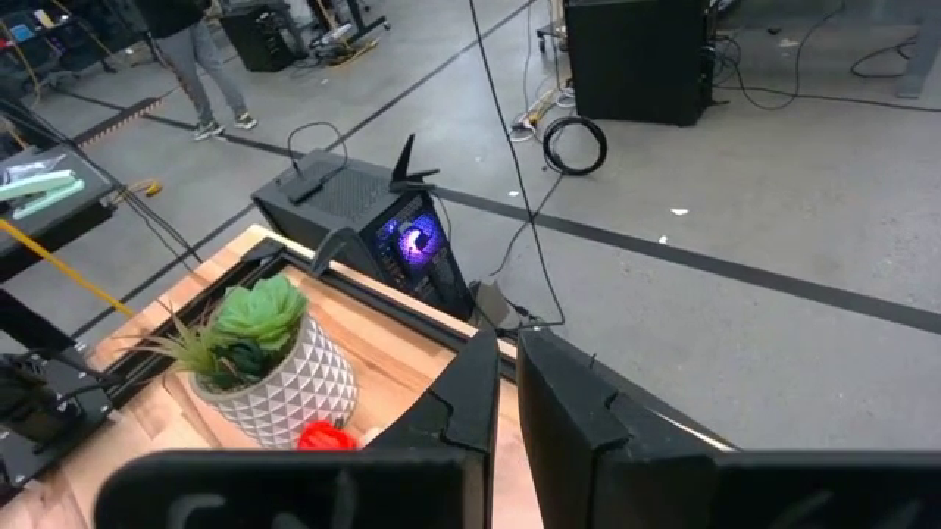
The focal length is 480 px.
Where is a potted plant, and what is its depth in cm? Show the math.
Position in the image: (262, 359)
Edges: (216, 409), (309, 316)
Span in the image = sqrt((309 - 216)**2 + (409 - 316)**2) = 132 px
Physical span ~ 12.2 cm
Depth = focal length * physical span / span in the image = 480 * 12.2 / 132 = 44.4 cm
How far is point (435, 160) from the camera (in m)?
2.677
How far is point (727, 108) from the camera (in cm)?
228.0
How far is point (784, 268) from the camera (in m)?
1.543
